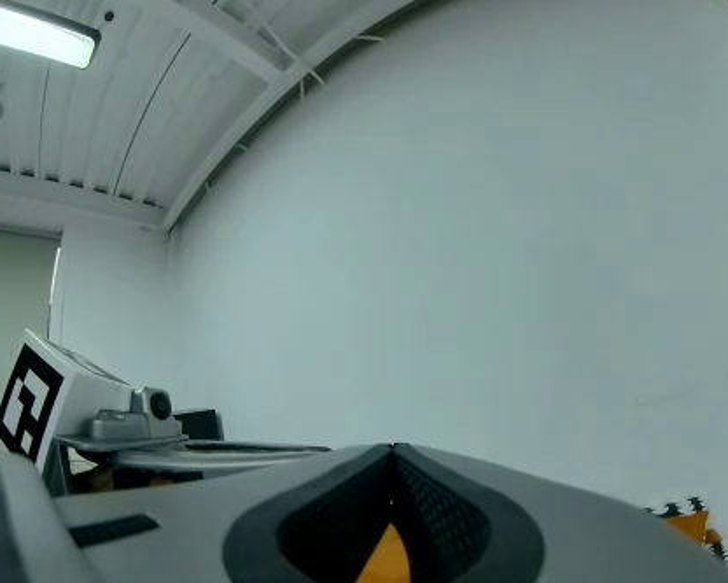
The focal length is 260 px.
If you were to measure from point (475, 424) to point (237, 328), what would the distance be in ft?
4.275

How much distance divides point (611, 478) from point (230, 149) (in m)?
2.422

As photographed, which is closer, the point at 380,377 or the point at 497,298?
the point at 497,298

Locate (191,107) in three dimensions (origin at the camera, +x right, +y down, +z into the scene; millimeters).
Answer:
(-1128, -1186, 1395)

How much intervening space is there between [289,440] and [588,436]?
112.1 centimetres

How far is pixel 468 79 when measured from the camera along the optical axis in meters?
0.782

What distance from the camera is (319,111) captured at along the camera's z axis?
49.64 inches

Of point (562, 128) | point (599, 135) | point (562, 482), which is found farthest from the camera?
point (562, 128)

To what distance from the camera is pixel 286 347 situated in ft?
3.713

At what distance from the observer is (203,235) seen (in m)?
1.913

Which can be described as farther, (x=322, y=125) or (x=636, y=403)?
(x=322, y=125)

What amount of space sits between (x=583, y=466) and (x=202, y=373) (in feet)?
6.979

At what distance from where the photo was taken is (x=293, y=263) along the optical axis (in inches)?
46.23

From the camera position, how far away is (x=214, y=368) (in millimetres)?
1576

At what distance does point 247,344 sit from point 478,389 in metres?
1.160

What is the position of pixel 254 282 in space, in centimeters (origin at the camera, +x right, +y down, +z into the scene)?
(-57.4, -5.1, 135.6)

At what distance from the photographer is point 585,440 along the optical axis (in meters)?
0.449

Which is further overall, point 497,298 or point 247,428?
point 247,428

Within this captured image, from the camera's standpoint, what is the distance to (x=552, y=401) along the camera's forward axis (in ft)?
1.703

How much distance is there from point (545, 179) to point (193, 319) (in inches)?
88.50

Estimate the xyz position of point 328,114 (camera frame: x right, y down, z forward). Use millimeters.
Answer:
(-195, -882, 1206)

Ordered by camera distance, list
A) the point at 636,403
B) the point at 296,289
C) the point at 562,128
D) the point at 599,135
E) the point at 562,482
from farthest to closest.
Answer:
the point at 296,289 > the point at 562,128 > the point at 599,135 > the point at 562,482 > the point at 636,403

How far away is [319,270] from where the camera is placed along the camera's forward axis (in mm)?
1063
